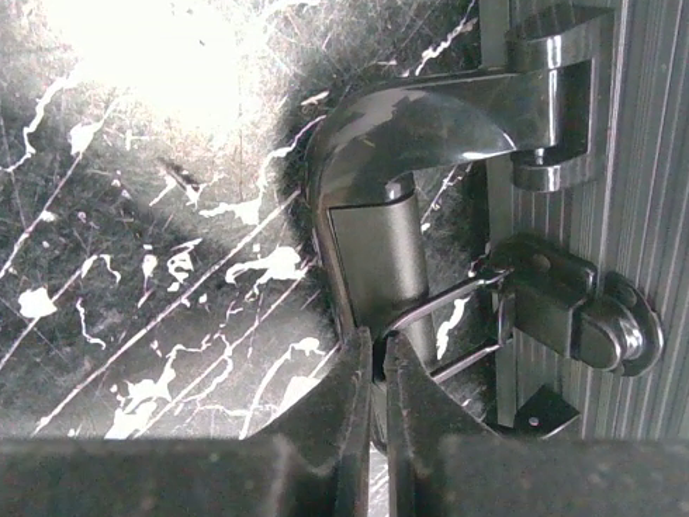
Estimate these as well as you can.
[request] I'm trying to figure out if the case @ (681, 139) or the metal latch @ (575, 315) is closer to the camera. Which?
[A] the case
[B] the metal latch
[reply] [A]
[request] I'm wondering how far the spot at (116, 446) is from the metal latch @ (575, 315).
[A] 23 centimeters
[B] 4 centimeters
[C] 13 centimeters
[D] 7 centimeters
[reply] [C]
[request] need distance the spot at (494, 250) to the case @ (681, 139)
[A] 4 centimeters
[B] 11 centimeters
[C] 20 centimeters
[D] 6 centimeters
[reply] [D]
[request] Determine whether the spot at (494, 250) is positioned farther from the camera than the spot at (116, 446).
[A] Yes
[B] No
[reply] [A]
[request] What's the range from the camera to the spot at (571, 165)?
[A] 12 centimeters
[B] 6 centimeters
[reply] [A]
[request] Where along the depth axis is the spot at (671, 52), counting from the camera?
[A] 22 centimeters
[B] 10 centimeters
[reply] [B]
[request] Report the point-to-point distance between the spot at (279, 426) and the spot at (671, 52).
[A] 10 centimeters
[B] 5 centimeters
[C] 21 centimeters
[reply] [A]
